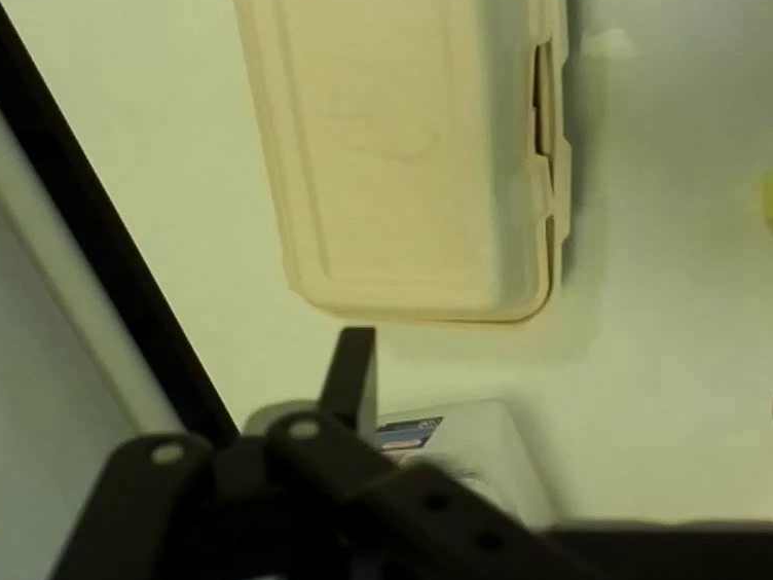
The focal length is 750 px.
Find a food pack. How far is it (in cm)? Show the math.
Location: (390, 109)
Edges: (256, 113), (564, 113)
Size in the image = 564 - 256 = 308 px
True size ≈ 14.5 cm
Depth = focal length × true size / size in the image = 750 × 14.5 / 308 = 35.3 cm
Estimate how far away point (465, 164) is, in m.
0.334
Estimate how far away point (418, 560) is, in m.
0.084
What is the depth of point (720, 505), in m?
0.473
